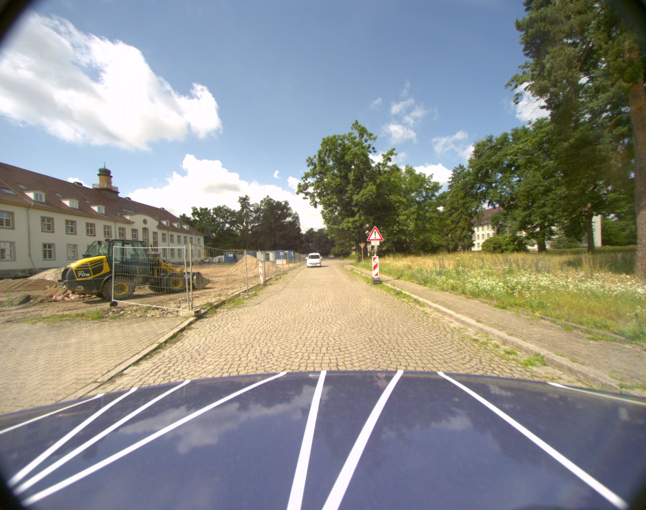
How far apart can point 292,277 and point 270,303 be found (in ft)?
31.2

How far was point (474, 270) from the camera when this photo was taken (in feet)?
39.3

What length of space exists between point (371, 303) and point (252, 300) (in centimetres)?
479

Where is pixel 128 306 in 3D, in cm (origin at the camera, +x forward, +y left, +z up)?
(852, 733, -184)

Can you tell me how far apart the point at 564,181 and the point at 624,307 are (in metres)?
10.8

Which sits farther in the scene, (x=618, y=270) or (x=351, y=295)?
(x=618, y=270)

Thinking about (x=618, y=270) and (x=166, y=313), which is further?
(x=618, y=270)

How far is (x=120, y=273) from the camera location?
921 cm

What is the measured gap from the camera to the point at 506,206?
45.0m

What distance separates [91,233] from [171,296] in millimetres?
42339

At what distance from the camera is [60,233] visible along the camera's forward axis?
33416mm

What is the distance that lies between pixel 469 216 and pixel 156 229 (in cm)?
7705

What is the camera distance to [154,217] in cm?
5716

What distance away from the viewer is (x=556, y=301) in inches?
223

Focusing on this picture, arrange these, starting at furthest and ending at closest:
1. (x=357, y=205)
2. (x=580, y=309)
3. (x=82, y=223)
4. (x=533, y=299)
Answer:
1. (x=82, y=223)
2. (x=357, y=205)
3. (x=533, y=299)
4. (x=580, y=309)

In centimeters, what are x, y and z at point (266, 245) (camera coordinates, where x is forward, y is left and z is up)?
(7819, 1985, 400)

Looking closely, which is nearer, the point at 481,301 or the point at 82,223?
the point at 481,301

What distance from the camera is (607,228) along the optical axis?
6487 centimetres

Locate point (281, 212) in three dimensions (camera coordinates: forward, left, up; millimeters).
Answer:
(77747, 14854, 15621)

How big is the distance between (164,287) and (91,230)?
140 ft

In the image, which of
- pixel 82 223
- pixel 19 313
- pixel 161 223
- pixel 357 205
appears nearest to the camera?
pixel 19 313

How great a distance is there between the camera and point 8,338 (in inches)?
201

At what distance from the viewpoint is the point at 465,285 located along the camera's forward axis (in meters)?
7.74
